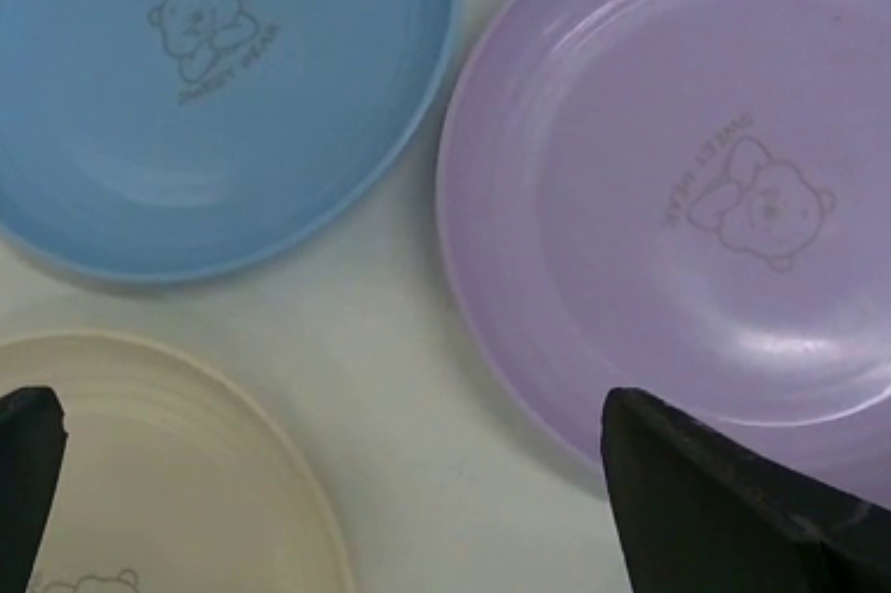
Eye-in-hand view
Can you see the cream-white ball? No.
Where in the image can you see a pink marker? I can't find the pink marker in this picture.
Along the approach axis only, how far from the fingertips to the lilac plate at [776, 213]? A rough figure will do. About 120mm.
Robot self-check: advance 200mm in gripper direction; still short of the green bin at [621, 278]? I can't tell, because I don't see any green bin.
